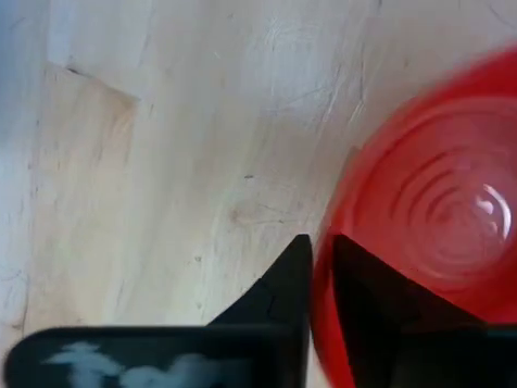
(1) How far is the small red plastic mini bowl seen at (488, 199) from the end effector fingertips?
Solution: 2.5 in
